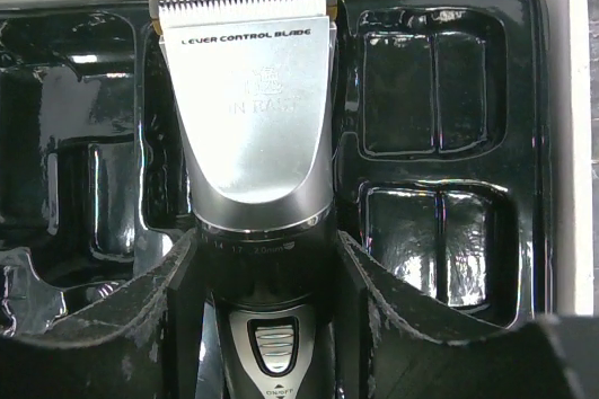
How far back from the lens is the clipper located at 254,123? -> Depth: 10.1 centimeters.
